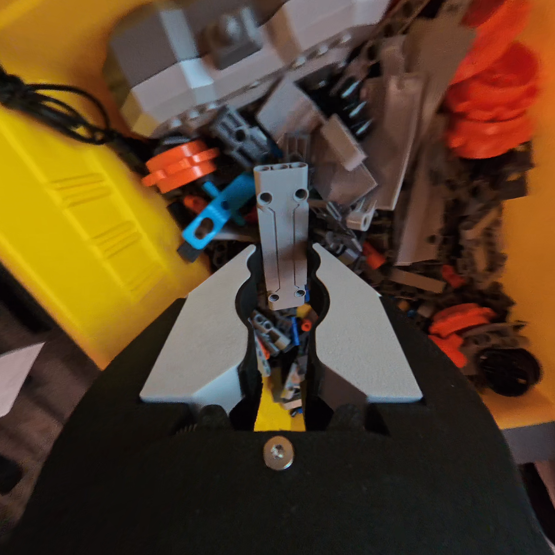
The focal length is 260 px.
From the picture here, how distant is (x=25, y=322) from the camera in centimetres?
113.2

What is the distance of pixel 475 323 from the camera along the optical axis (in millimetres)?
166

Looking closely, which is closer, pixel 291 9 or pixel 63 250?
pixel 291 9

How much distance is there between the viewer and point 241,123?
0.112m

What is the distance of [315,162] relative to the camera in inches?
4.82

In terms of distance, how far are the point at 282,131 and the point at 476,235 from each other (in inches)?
4.58

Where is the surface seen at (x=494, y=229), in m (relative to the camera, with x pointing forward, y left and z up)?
(0.143, -0.123, 0.027)

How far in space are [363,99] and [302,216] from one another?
0.178ft

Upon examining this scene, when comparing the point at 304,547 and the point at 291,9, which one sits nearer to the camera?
the point at 304,547

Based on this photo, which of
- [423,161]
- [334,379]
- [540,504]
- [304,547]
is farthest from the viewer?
[540,504]

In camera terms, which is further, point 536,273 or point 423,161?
point 536,273

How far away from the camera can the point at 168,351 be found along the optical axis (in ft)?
0.253

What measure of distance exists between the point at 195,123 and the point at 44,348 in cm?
159.1

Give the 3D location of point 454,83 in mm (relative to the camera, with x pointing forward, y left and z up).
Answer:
(102, -72, 79)

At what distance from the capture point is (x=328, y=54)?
9.3 cm

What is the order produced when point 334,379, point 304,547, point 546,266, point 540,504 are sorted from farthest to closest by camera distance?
point 540,504, point 546,266, point 334,379, point 304,547

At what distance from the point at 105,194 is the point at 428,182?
0.148 meters

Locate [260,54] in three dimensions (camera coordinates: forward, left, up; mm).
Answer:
(86, 5, 75)

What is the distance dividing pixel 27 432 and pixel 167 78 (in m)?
2.254

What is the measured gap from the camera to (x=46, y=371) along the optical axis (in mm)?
1334

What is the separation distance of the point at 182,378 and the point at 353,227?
97 mm

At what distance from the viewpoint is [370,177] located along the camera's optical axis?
0.381 ft

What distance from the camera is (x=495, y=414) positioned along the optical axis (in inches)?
7.14
